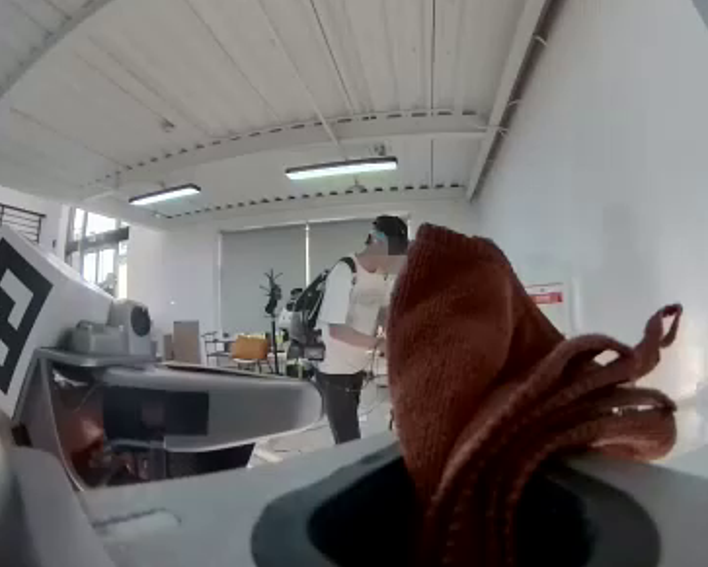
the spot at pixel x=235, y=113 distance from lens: 108.6 in
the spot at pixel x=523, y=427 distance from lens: 2.6 in
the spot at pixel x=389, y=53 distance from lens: 76.7 in
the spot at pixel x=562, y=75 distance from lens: 46.8 in
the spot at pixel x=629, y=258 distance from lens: 31.3 in
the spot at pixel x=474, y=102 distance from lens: 92.9 in
